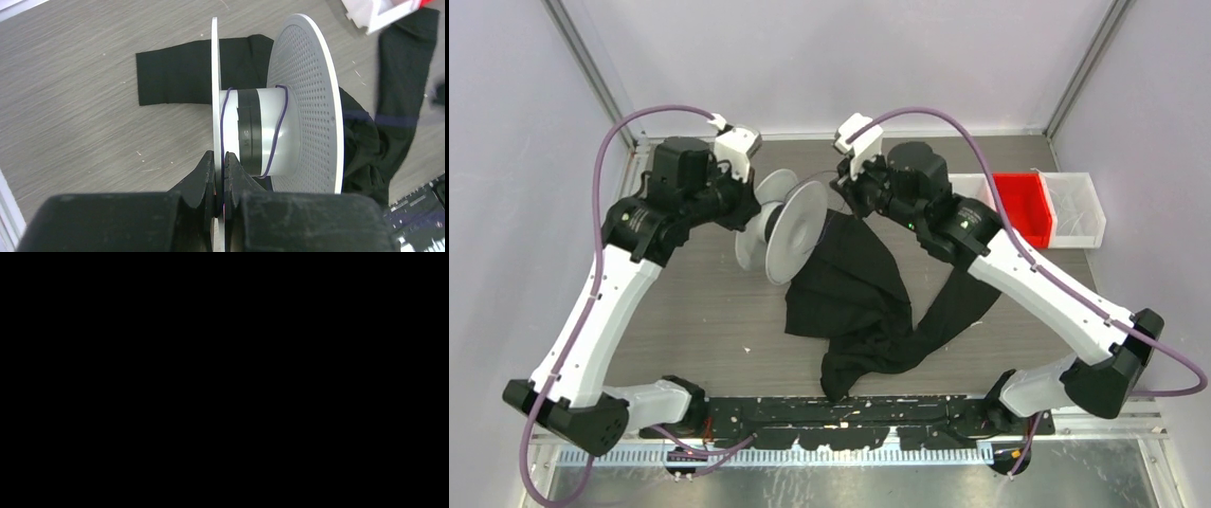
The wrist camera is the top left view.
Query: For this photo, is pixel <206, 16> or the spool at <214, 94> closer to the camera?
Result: The spool at <214, 94>.
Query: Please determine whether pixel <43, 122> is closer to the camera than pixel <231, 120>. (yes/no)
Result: No.
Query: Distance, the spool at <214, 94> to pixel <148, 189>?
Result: 37 centimeters.
